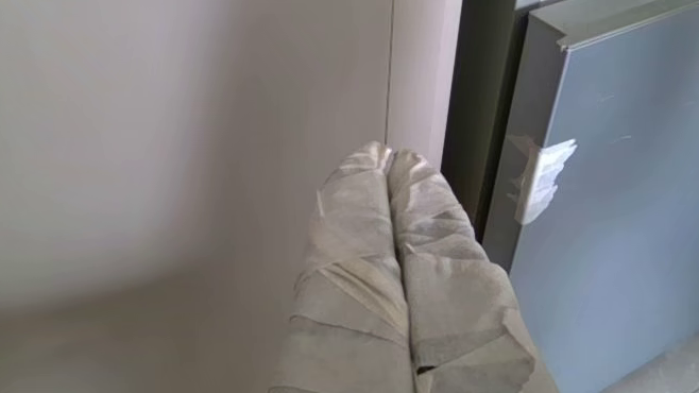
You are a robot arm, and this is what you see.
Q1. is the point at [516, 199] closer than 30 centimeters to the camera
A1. No.

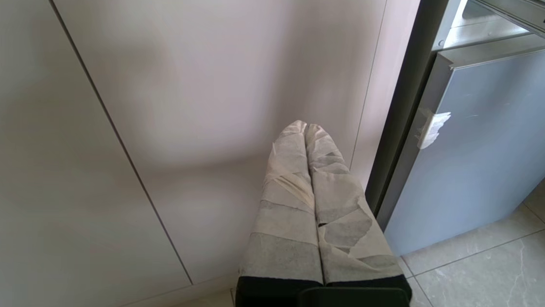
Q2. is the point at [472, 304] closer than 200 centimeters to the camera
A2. Yes.

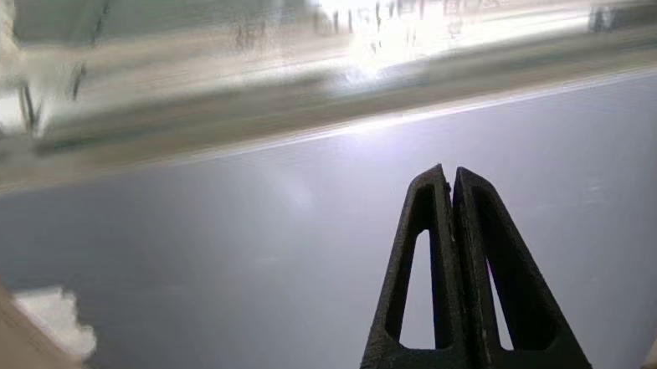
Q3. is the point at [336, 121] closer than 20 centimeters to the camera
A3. No.

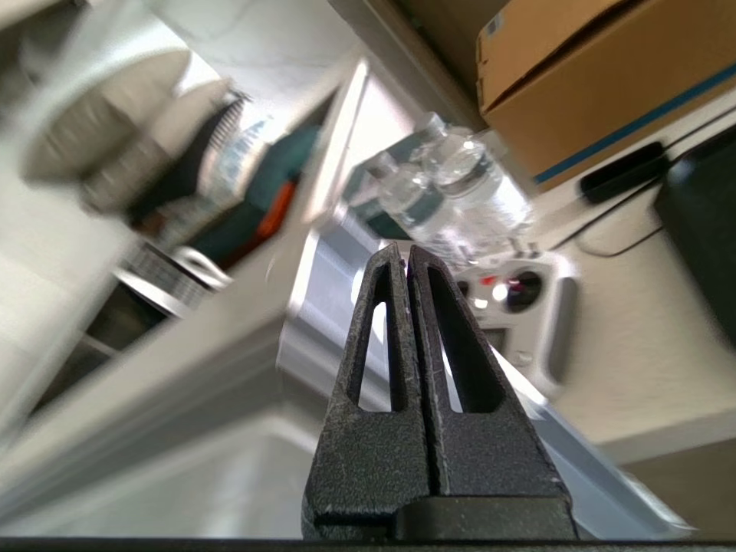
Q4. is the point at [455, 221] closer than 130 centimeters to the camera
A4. Yes.

